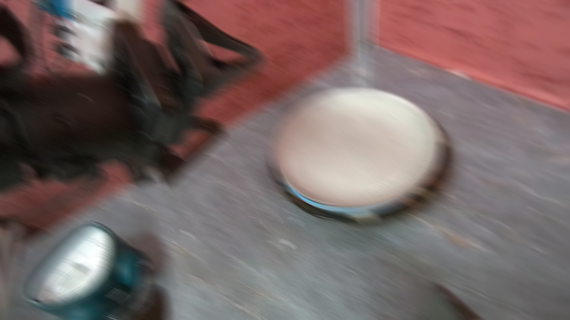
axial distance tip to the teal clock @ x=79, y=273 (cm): 13.6
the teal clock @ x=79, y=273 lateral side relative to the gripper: left
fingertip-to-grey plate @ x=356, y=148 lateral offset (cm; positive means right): +9.3
